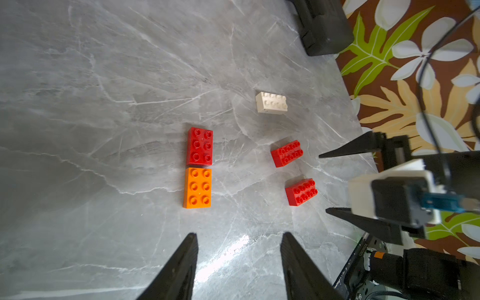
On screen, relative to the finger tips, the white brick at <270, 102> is higher.
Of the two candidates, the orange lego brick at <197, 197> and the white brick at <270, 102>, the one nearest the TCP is the orange lego brick.
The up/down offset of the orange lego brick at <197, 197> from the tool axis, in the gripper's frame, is 6.2 cm down.
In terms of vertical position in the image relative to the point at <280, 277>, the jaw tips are further up.
